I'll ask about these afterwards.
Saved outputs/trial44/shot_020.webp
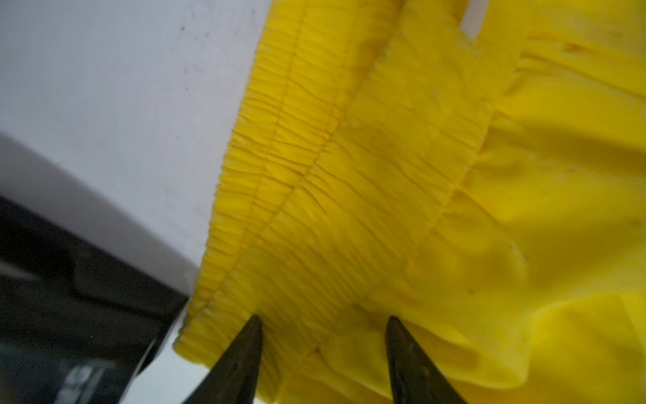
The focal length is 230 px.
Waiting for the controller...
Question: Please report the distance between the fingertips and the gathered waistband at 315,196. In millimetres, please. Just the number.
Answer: 52

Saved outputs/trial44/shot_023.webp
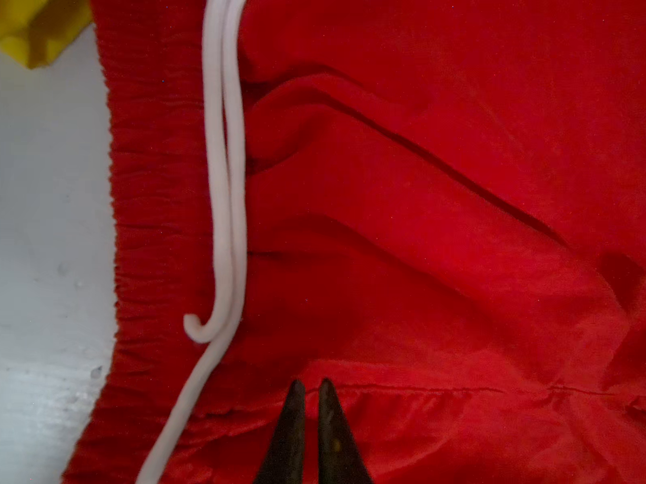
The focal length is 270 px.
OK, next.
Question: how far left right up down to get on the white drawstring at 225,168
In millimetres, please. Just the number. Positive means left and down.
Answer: (28, -65)

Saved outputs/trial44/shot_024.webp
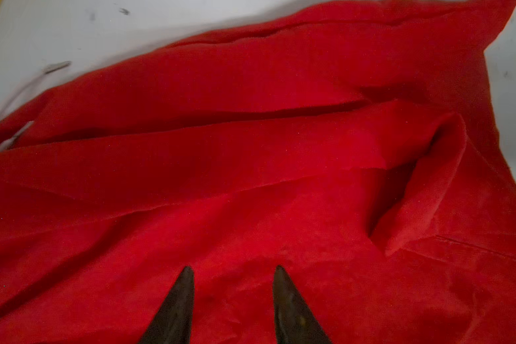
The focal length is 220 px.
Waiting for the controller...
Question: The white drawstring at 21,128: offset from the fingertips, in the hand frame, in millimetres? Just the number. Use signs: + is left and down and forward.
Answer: (140, -31, 81)

